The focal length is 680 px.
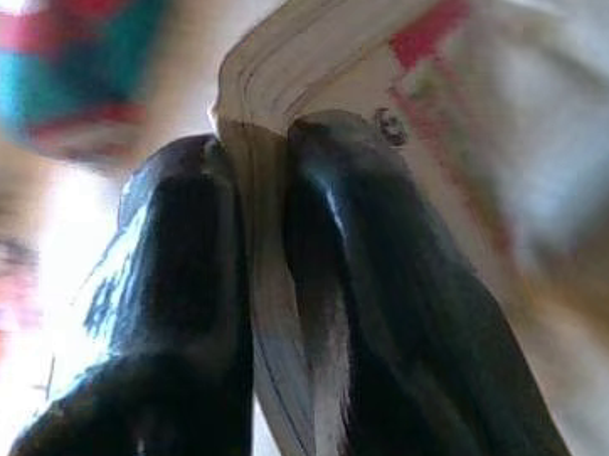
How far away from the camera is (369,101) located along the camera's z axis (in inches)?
5.12

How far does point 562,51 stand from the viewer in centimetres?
29.2

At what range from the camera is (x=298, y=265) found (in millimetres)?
85

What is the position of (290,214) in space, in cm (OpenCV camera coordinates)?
(-0.2, -0.2, 8.9)

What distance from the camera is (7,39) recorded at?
73.3 centimetres

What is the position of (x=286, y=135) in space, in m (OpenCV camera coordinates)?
(-0.003, -0.013, 0.094)

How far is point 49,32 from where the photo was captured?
2.367 ft

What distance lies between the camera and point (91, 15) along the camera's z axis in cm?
72.4

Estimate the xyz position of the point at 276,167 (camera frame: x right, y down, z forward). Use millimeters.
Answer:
(-4, -8, 92)

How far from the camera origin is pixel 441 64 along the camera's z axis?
0.492 ft

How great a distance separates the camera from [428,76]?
0.480ft

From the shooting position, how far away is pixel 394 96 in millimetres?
137
